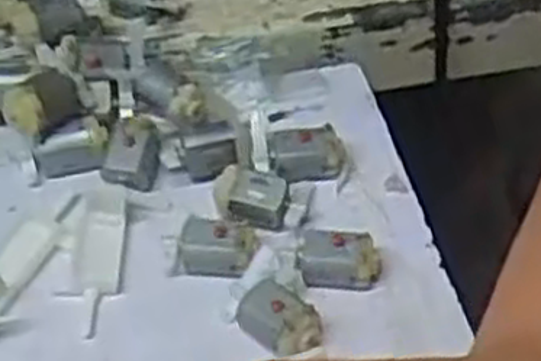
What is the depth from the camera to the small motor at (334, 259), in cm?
38.8
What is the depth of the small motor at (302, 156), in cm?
42.0
